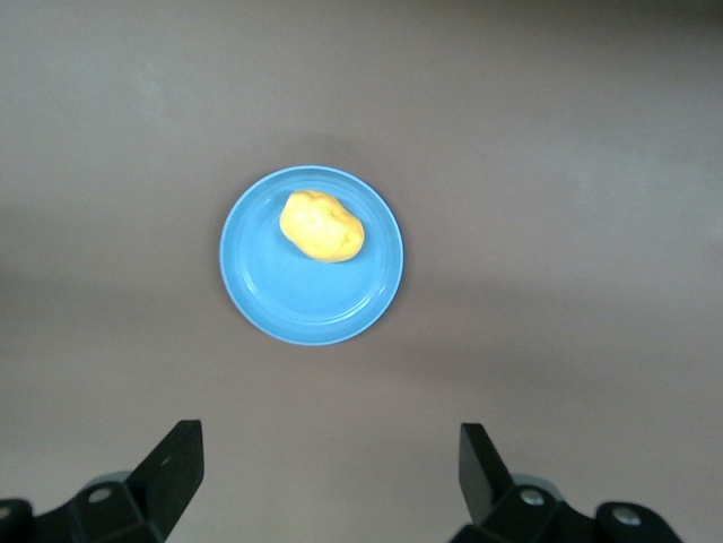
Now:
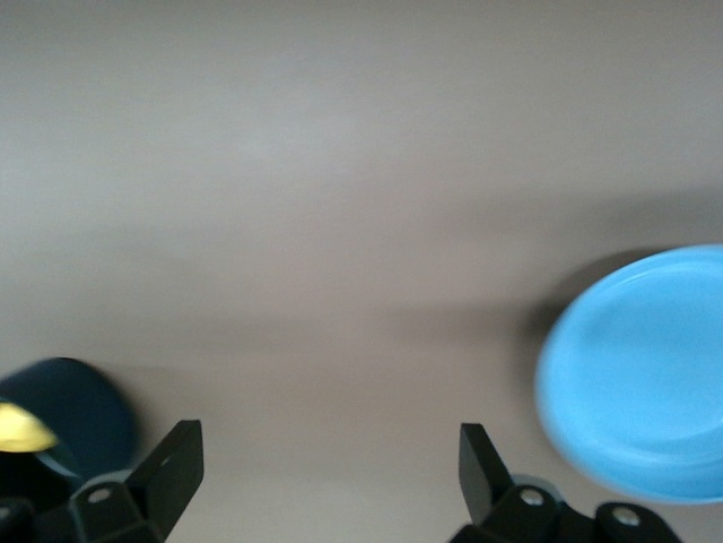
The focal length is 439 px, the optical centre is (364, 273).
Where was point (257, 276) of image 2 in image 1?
[16, 134]
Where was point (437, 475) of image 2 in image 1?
[147, 324]
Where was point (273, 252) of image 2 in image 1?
[35, 117]
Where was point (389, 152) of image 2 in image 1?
[142, 60]
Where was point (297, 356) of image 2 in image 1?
[43, 209]
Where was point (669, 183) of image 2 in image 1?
[322, 129]
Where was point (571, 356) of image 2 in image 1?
[247, 234]
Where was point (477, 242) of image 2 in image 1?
[197, 143]
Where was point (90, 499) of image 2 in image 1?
on the gripper
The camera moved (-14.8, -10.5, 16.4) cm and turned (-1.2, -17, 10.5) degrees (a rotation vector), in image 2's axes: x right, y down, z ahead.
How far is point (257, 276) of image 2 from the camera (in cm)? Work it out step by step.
Match in image 1: (16, 134)
Lens distortion: small
Corrected for the turn = (16, 134) rotated by (1.2, 17, -10.5) degrees = (174, 192)
Shift in y = 192 - 276 = -84 px
Pixels from centre = 192 - 273 = -81 px
Depth = (focal length * move down - pixels from centre * move ahead) / shift = (439 * (-10.5) - (-81) * 16.4) / (-84) = (-4609.5 - (-1328.4)) / (-84) = -3281.1 / (-84) = 39.1 cm
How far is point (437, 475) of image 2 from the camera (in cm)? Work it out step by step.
Match in image 1: (147, 324)
Lens distortion: small
Corrected for the turn = (147, 324) rotated by (1.2, 17, -10.5) degrees = (302, 334)
Shift in y = 334 - 475 = -141 px
Pixels from centre = 334 - 273 = 61 px
Depth = (focal length * move down - pixels from centre * move ahead) / shift = (439 * (-10.5) - 61 * 16.4) / (-141) = (-4609.5 - 1000.4) / (-141) = -5609.9 / (-141) = 39.8 cm
